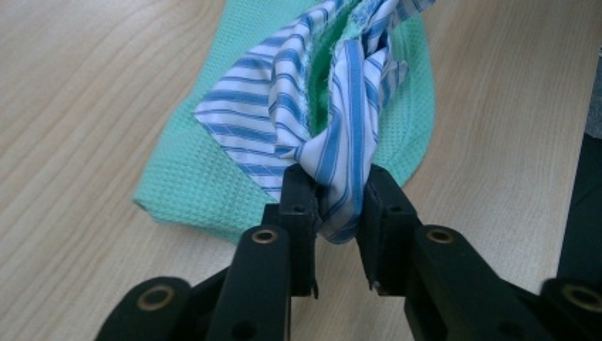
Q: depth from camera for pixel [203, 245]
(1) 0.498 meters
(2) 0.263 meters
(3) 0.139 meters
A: 3
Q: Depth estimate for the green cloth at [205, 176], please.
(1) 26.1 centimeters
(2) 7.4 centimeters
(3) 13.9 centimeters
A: 3
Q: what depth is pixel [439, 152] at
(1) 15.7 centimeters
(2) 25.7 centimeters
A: 1
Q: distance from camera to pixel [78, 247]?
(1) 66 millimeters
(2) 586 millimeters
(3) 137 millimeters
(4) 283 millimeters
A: 3
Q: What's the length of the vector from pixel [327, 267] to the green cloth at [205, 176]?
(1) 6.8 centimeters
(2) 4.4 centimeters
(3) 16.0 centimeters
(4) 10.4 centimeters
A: 1
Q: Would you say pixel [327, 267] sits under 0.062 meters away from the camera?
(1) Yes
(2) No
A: 2
